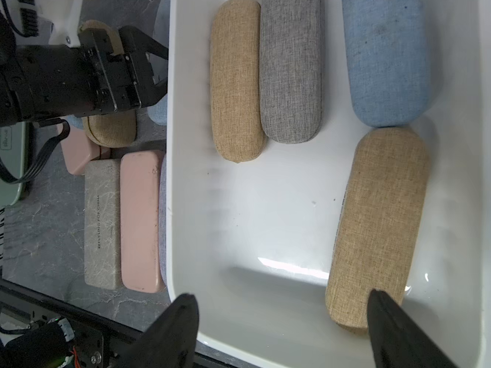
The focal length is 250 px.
**Question:** how much the gripper must go left-right, up-down and front-back for touching the blue fabric oblong case at pixel (384, 24)? Measure in millimetres. Digits only. Positive means right and down and forward.
**Answer:** 78, -92, 158

**Question:** Out of the white tub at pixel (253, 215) and the grey case at pixel (103, 263), which is closer to the end effector?
**Answer:** white tub

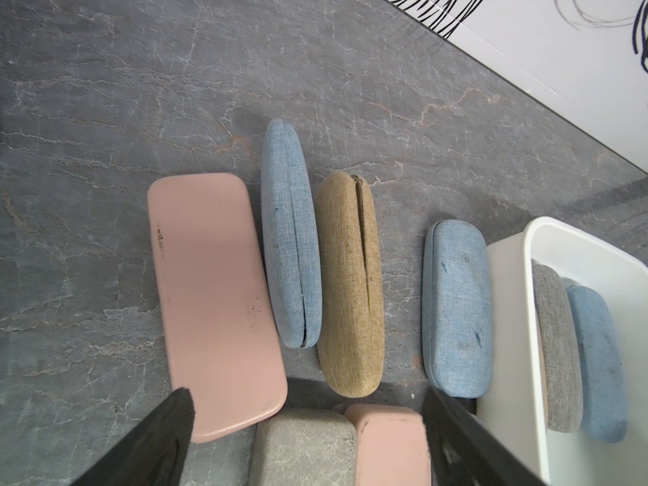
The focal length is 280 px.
**Question:** how much the gripper must go left-right, up-down and front-back for touching the white tub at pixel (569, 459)? Measure in millimetres. Digits only. Use signs: + is right and down and forward.
**Answer:** 287, 249, 108

